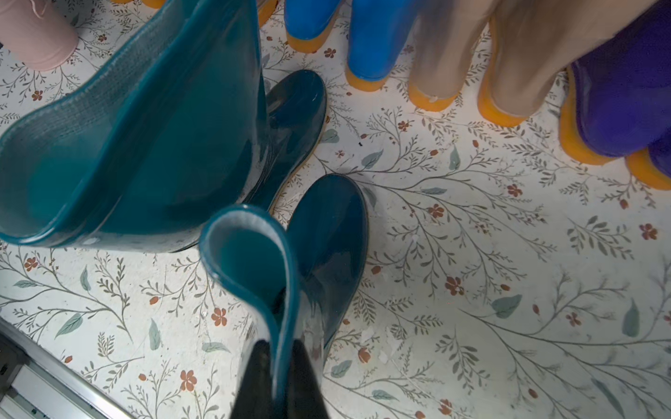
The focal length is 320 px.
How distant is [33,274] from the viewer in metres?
0.331

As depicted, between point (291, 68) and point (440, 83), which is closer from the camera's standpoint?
point (440, 83)

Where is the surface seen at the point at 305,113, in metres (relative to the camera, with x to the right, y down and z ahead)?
(-0.037, -0.106, 0.363)

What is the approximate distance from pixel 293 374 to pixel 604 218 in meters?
0.432

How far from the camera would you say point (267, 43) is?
43.5 centimetres

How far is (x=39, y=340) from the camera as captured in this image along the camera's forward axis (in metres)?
0.315

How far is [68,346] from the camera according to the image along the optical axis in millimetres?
317

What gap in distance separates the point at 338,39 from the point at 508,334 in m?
0.387

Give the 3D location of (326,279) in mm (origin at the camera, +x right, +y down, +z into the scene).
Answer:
(-11, 59, 301)

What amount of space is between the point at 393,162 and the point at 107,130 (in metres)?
0.323

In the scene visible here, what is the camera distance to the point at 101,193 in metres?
0.103

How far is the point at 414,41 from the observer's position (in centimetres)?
44.6

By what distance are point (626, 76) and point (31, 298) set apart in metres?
0.656

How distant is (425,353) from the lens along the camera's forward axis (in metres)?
0.345

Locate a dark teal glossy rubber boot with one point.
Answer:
(256, 272)

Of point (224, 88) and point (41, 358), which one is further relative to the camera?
point (41, 358)

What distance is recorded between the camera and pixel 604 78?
0.360 m

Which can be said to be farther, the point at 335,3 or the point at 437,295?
the point at 335,3
